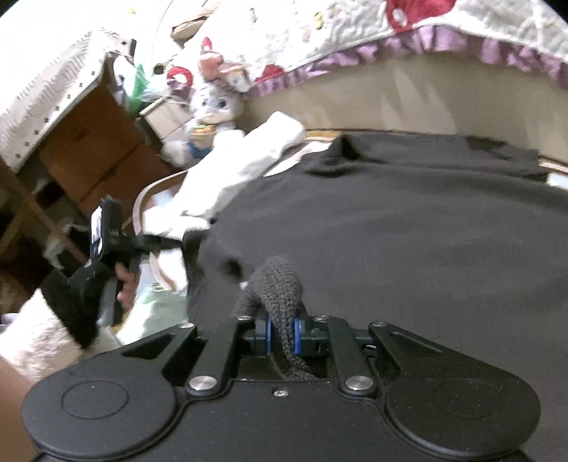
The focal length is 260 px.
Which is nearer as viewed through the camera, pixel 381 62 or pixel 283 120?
pixel 381 62

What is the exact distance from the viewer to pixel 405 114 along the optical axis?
1.588ft

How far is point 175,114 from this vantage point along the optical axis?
1010 mm

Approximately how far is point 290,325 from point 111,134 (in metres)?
0.951

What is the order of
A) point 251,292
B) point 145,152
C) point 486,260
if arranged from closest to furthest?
point 251,292 → point 486,260 → point 145,152

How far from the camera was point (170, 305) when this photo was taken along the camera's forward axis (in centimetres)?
46.6

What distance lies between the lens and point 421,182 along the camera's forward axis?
354 mm

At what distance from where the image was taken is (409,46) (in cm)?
33.4

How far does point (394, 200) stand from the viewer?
0.367 metres

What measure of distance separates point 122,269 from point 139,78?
1004mm

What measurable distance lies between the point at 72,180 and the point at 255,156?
66.8 centimetres

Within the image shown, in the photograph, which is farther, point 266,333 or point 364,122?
point 364,122

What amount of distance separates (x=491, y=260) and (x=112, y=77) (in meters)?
1.275

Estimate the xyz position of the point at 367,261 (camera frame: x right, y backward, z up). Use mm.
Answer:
(112, -328, -18)

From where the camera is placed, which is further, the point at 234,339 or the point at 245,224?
the point at 245,224

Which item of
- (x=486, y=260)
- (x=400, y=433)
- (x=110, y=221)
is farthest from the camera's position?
(x=110, y=221)

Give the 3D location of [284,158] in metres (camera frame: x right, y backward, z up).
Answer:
(0.009, -0.694, 0.241)

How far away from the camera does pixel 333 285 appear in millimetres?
328

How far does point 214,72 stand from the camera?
771 mm

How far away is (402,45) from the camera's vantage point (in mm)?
346

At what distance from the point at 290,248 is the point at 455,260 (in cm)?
24.1

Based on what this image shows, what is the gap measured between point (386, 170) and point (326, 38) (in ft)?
1.101

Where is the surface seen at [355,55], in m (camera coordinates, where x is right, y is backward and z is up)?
(0.159, -0.439, 0.407)
